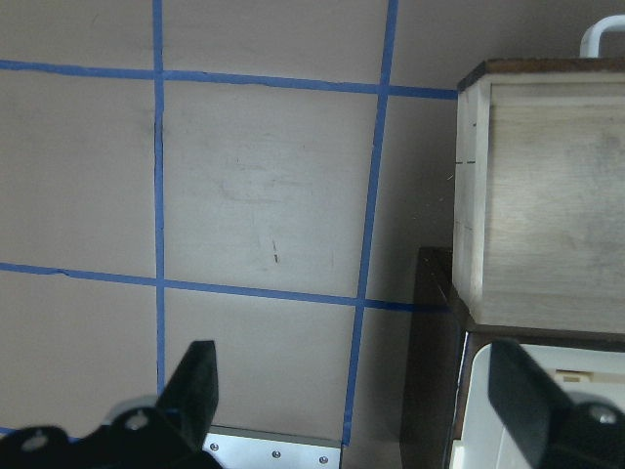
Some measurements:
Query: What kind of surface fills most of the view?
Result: A flat, pale surface
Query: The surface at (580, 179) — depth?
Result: 0.364 m
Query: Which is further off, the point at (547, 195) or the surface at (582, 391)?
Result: The point at (547, 195)
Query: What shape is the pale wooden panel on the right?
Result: Rectangular
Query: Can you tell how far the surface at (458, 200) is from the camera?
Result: 0.371 m
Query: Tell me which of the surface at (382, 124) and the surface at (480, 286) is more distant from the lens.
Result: The surface at (382, 124)
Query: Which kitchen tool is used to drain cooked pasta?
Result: A colander
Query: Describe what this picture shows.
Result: A pale surface is marked with a grid of blue lines, with a wooden box-like object on the right and dark gripper fingers at the bottom.
